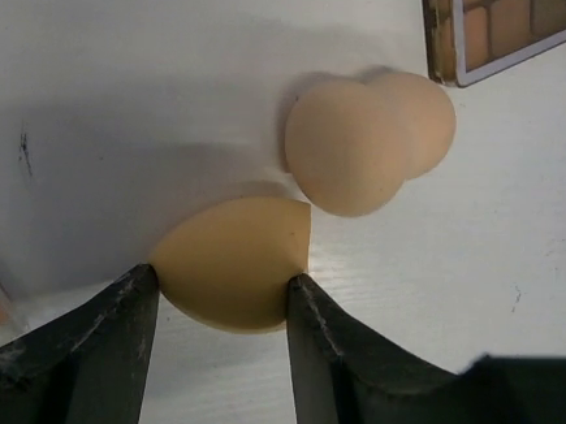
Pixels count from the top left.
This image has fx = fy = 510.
Viewing this photo on a small screen that starts at the top and scrolls down, which of the paler sponge at pixel [363, 142] or the darker sponge at pixel [233, 252] comes into view first? Answer in JSON.
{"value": "the paler sponge"}

Which way would you flick the darker sponge at pixel [233, 252], right or left from the camera's view, to shrink its gap to the paler sponge at pixel [363, 142]? Answer in JSON.
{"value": "right"}

Suppose the image is a map with north at the bottom. Is the darker sponge at pixel [233, 252] north of the paler sponge at pixel [363, 142]? Answer in JSON.
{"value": "yes"}

If a line-scan sensor read this frame column by column starting from the left edge, which would it capture first, the darker sponge at pixel [233, 252] or the paler sponge at pixel [363, 142]? Answer in JSON.
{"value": "the darker sponge"}

